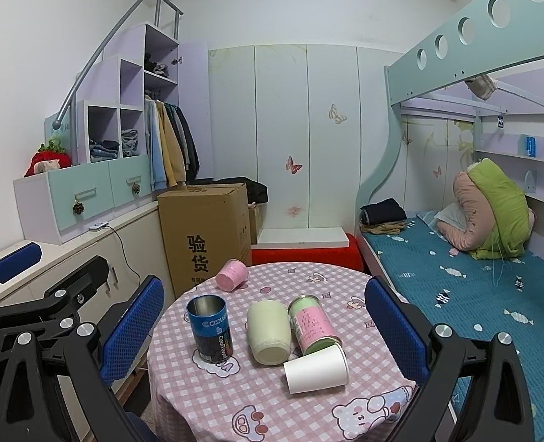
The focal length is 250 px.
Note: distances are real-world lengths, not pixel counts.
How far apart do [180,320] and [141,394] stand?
868 mm

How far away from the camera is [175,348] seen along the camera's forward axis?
0.415m

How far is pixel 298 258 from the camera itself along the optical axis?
1669mm

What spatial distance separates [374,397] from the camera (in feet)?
0.948

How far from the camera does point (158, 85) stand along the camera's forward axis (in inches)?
61.35

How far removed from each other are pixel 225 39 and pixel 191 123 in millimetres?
761

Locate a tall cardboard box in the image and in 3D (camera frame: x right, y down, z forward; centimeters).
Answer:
(205, 236), at (-34.9, 8.4, 130.1)

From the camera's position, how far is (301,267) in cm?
73.4

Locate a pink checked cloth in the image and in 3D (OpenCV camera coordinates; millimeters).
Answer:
(246, 399), at (-36, 273, 312)

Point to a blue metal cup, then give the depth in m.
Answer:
[211, 327], 0.362 m

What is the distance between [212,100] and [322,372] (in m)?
1.929

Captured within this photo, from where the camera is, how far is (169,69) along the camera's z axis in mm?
1613

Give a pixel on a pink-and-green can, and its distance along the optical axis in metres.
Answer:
(310, 324), 0.396 metres

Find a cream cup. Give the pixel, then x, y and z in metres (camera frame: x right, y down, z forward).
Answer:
(268, 331), at (-0.004, 0.180, 0.383)

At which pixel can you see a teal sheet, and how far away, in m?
[466, 280], 0.959 m

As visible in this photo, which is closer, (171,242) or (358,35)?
(171,242)

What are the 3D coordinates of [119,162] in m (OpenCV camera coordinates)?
(-0.775, -0.291, 1.086)

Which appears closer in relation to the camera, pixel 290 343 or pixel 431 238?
pixel 290 343

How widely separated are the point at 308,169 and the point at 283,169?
0.629ft

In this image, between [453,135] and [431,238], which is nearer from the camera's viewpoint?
[431,238]

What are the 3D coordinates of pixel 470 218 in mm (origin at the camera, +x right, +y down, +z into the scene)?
(1218, 2, 1187)

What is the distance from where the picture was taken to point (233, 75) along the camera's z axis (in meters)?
1.693

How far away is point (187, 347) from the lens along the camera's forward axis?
0.420 meters
